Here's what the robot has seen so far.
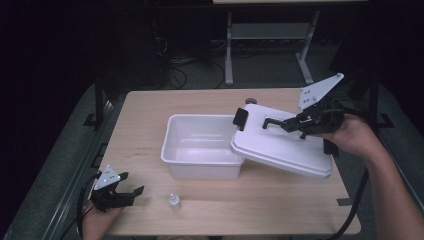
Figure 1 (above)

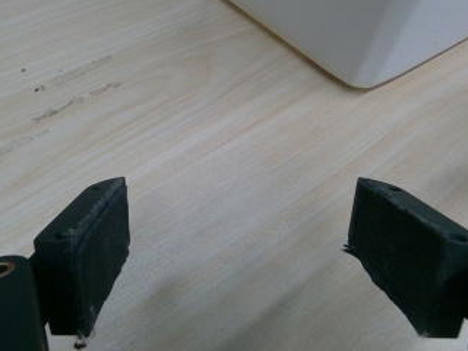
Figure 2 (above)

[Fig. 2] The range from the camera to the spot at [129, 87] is 18.1 cm.
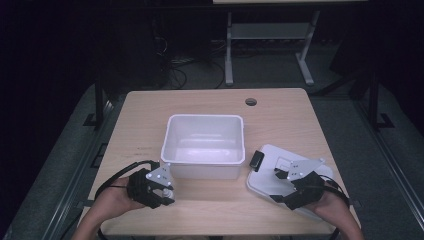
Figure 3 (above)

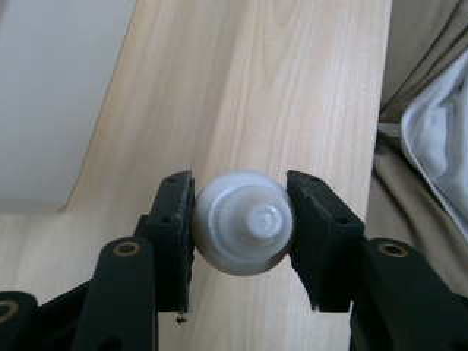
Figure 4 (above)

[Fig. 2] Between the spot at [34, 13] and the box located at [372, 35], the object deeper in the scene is the spot at [34, 13].
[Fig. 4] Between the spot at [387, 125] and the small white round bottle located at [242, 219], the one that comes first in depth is the small white round bottle located at [242, 219].
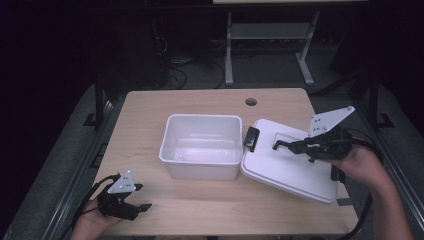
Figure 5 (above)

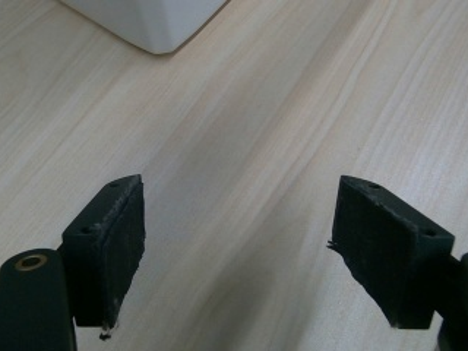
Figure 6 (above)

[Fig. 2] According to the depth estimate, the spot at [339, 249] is 13.2 cm from the camera.
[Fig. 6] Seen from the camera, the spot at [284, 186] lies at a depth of 15.4 cm.
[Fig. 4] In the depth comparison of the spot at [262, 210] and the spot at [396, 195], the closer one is the spot at [262, 210].
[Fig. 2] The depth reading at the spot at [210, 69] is 19.1 cm.
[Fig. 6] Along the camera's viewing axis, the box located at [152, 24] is 15.1 cm out.
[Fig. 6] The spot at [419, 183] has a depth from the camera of 15.8 cm.
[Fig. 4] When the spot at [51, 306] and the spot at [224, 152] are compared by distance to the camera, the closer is the spot at [51, 306].
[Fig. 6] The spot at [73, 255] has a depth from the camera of 6.5 cm.
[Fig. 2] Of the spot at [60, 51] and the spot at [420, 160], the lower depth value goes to the spot at [420, 160].
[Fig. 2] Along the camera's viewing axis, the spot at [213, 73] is 18.9 cm out.
